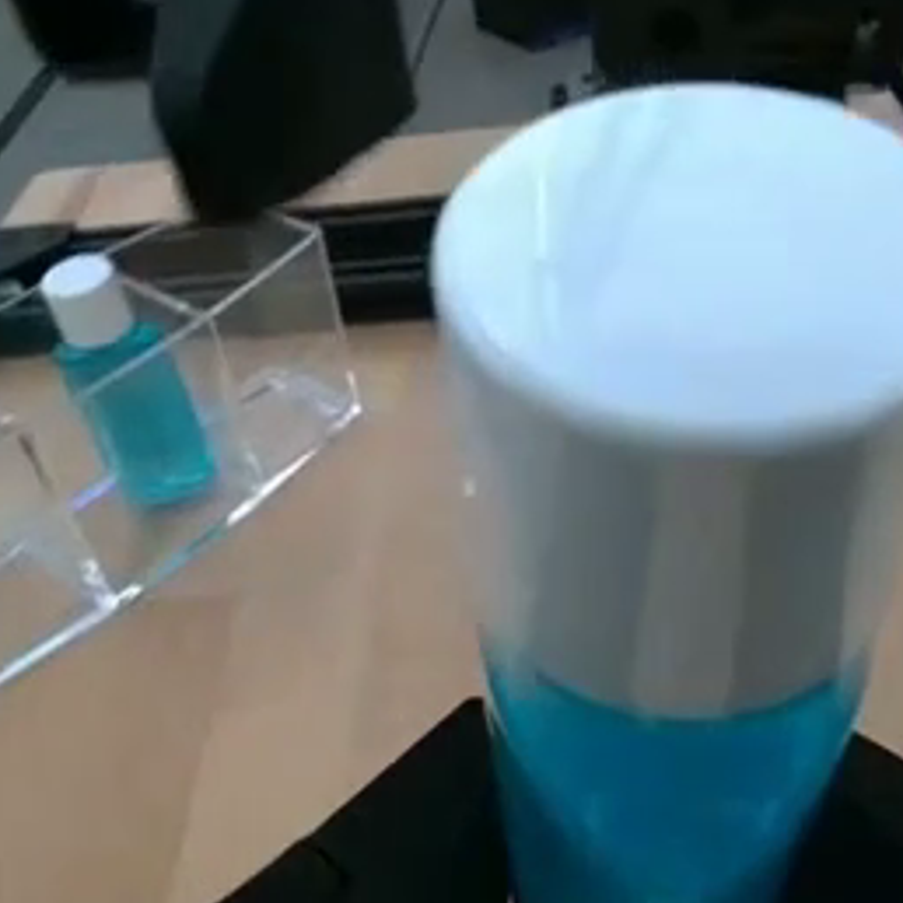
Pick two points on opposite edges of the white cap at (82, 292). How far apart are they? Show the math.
True span ≈ 3.1 cm
Endpoints: (69, 256), (102, 345)
Span in the image = √((102 − 69)² + (345 − 256)²) = 95 px
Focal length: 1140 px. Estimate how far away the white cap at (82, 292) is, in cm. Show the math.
Distance from the camera = focal length × true span ÷ span in the image = 1140 × 3.1 ÷ 95 = 37.2 cm
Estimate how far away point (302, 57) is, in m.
0.099
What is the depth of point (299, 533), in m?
0.388
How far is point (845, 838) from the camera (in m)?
0.081
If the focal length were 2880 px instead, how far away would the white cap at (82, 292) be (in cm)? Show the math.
Distance from the camera = focal length × true span ÷ span in the image = 2880 × 3.1 ÷ 95 = 94.0 cm
